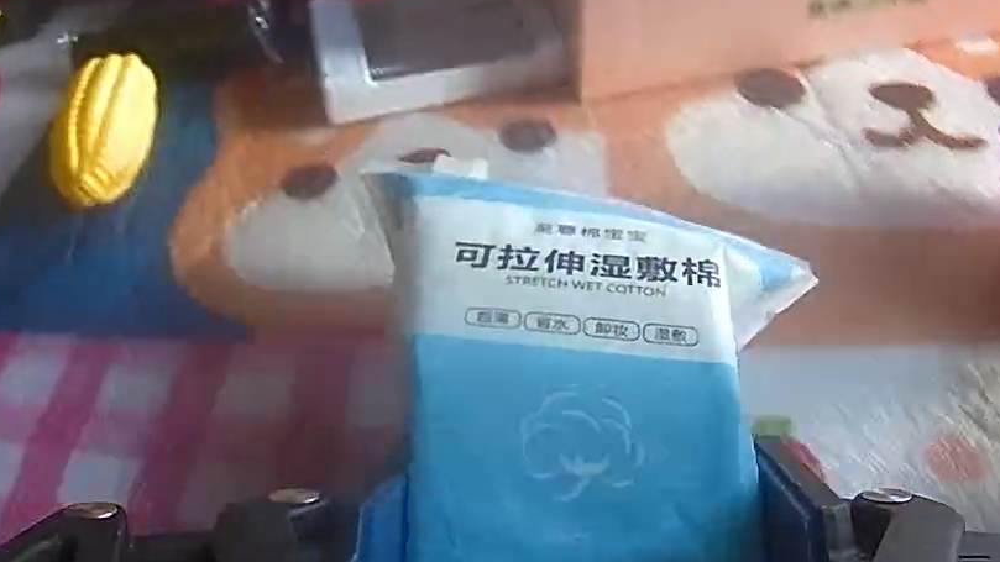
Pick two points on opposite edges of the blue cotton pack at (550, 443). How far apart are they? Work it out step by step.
Actual size: about 4.8 cm
Endpoints: (408, 447), (748, 438)
Apparent size = sqrt((748 - 408)^2 + (447 - 438)^2) = 340 px
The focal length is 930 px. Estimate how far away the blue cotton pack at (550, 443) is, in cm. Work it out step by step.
Distance from the camera = focal length * actual size / apparent size = 930 * 4.8 / 340 = 13.1 cm
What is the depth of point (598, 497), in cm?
12.3
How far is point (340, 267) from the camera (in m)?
0.23
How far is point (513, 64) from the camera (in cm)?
27.7
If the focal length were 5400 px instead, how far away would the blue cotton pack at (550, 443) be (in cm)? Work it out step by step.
Distance from the camera = focal length * actual size / apparent size = 5400 * 4.8 / 340 = 76.2 cm
